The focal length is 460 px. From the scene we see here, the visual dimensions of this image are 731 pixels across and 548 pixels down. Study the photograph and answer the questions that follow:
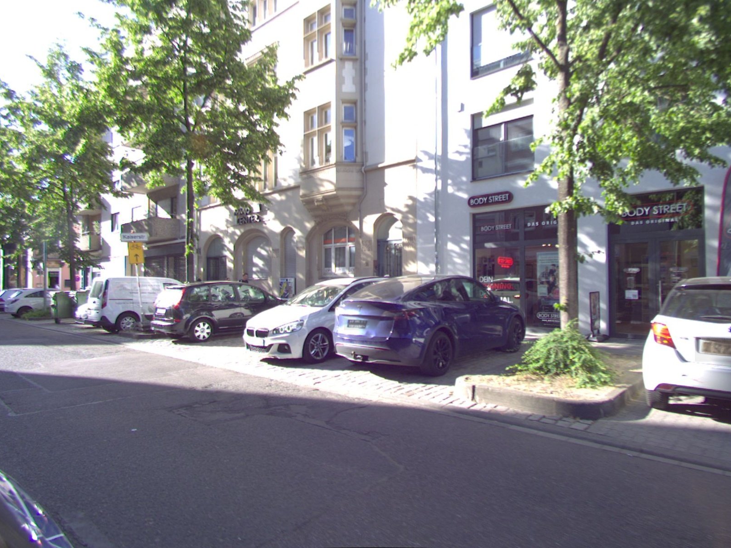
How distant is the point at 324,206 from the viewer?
668 inches

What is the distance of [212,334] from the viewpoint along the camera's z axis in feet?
40.2

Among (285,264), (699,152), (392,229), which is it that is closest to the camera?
(699,152)

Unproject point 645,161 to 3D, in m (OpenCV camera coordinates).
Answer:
(4.62, -1.80, 7.38)

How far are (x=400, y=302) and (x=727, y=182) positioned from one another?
24.6 ft

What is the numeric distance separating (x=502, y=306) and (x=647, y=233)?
4.38 meters

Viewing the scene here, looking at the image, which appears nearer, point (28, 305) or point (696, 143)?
point (696, 143)

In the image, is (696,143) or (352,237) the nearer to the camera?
(696,143)

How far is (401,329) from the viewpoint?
6848 mm

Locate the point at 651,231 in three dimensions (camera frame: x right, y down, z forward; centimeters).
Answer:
(663, -96, 1037)

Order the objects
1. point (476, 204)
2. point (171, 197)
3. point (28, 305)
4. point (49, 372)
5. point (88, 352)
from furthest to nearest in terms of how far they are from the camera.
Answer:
1. point (171, 197)
2. point (28, 305)
3. point (476, 204)
4. point (88, 352)
5. point (49, 372)

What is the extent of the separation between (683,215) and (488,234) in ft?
15.6

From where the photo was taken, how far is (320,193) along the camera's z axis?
1692 centimetres

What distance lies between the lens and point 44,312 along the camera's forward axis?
22.2m

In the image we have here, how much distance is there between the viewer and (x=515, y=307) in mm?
9409

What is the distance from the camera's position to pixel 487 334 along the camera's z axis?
8344mm

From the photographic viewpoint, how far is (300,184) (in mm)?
17658

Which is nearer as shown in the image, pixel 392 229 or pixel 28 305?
pixel 392 229

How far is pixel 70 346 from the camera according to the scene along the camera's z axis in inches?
499

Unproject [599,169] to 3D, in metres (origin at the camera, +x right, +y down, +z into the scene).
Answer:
(3.66, -1.59, 7.03)

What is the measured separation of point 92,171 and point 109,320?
37.3ft

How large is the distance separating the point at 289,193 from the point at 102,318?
8419mm

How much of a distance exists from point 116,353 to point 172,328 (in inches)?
52.4
